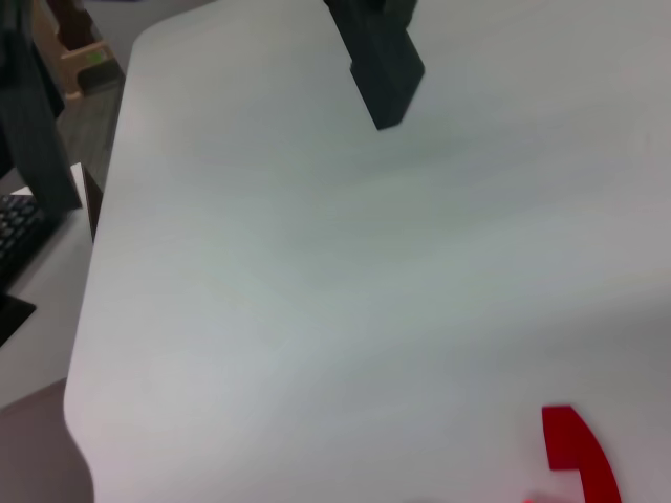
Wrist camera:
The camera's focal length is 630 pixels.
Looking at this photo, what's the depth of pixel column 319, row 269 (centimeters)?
31 cm.
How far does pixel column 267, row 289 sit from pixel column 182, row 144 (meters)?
0.16 m.
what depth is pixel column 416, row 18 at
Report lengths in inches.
17 in.
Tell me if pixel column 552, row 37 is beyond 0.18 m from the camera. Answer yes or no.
Yes.
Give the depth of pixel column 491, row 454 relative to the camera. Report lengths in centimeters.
22 cm.
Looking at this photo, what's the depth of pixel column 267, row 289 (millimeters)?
309 mm.
